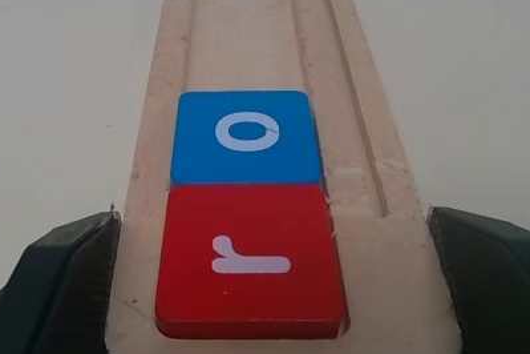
[INFO] the wooden tray-the red tile at pixel column 276, row 288 closer to camera: The red tile.
[INFO] the blue tile at pixel column 235, row 137 depth: 0.116 m.
[INFO] the red tile at pixel column 276, row 288 width (real): 0.031 m.
